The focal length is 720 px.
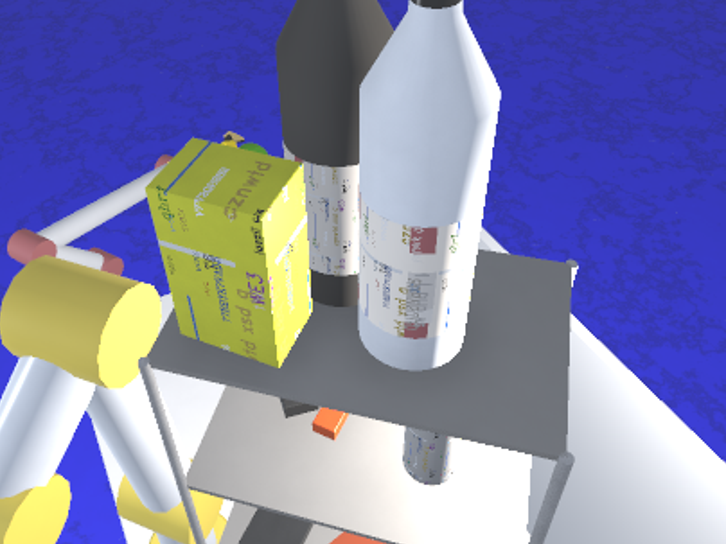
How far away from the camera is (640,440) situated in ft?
3.698

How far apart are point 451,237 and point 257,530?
573 millimetres

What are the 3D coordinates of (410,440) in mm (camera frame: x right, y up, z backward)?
(44, -160, -707)

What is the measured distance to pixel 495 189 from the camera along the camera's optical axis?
9.130 feet

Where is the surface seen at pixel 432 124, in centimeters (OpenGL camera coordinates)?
(4.1, 8.7, -42.4)

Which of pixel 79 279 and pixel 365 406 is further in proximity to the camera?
pixel 79 279

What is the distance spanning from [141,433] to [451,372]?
36.3 cm

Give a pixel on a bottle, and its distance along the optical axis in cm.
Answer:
(327, 103), 48.8 cm

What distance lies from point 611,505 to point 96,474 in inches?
51.78

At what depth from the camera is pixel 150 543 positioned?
108.1 cm

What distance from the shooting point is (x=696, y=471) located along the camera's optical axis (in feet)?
3.425

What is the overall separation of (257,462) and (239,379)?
208mm

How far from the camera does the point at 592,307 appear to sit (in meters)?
2.370

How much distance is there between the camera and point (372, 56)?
475 mm

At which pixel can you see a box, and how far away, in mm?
(234, 246), 503 mm

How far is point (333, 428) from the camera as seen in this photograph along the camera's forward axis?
0.768 metres

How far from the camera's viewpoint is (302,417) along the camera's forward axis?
796 millimetres
